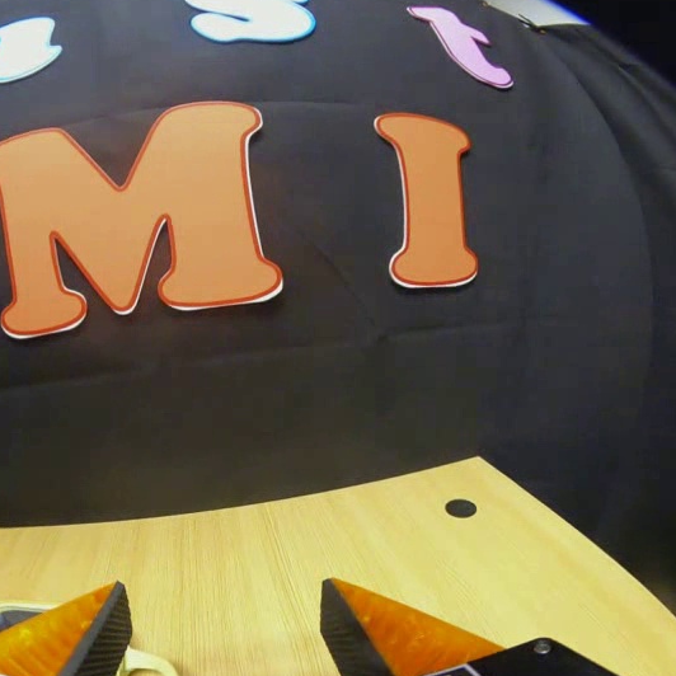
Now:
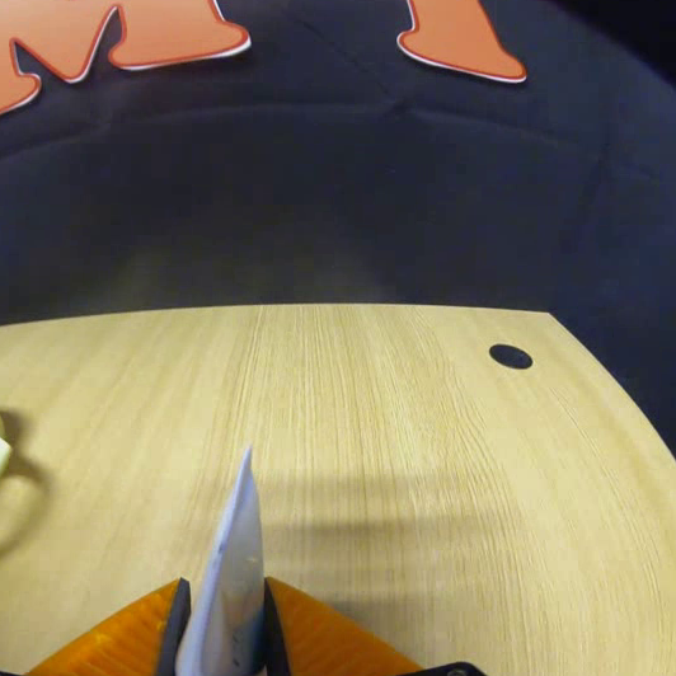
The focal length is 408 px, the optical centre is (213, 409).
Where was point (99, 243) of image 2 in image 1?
[130, 464]
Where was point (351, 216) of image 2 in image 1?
[337, 429]
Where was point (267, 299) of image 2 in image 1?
[270, 496]
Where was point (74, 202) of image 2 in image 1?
[108, 429]
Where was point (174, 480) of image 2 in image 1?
[281, 658]
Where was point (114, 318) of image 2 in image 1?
[138, 521]
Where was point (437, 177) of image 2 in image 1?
[400, 387]
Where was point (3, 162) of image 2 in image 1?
[35, 384]
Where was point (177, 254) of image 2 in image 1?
[199, 471]
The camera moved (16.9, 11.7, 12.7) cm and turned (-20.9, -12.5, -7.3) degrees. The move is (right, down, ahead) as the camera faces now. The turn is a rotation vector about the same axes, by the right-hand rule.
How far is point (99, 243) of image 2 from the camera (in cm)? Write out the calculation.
In image 1: (130, 464)
Lens distortion: too large to triangulate
Depth by eye: about 50.7 cm
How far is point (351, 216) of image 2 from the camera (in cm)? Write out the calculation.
In image 1: (337, 429)
Lens distortion: too large to triangulate
Depth by eye: about 42.2 cm
